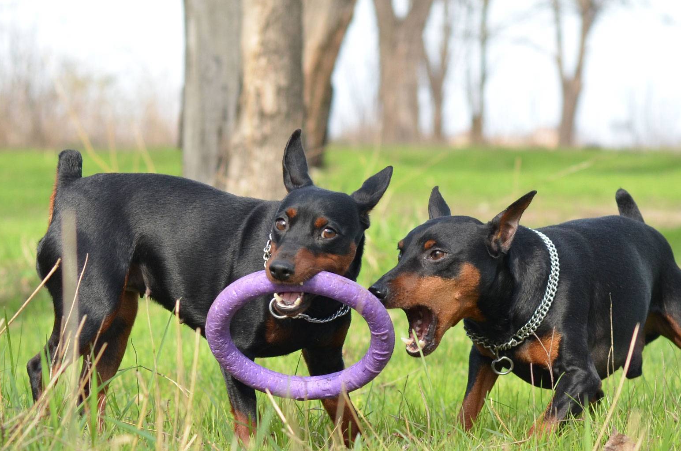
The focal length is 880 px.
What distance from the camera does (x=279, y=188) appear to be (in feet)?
23.5

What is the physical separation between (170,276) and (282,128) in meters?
3.39

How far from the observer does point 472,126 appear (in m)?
34.8

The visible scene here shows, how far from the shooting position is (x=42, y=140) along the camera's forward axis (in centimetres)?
2209

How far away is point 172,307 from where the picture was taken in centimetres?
423

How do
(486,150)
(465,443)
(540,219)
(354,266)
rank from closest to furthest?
(465,443)
(354,266)
(540,219)
(486,150)

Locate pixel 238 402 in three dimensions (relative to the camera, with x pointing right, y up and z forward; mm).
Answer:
(-414, -720, 3573)

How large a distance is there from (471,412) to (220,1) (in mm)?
4998

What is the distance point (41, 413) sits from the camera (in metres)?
2.56

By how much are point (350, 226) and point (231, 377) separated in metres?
0.79

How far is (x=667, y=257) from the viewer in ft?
14.2

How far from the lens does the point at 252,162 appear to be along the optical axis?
23.5ft

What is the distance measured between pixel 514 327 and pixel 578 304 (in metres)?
0.31

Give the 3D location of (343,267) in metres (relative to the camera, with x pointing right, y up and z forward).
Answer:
(0.01, -0.17, 3.64)

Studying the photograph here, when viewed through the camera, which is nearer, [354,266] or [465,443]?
[465,443]

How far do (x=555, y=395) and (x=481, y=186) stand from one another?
13919mm

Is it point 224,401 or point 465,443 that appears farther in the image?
point 224,401

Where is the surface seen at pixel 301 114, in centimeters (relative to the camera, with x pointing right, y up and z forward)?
(-32, 92, 729)

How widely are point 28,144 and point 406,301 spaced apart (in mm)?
20433

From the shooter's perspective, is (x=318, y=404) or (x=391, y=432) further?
(x=318, y=404)

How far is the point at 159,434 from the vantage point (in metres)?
2.29

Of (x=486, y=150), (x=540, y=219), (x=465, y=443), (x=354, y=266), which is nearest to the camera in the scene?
(x=465, y=443)

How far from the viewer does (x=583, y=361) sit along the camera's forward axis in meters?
3.48
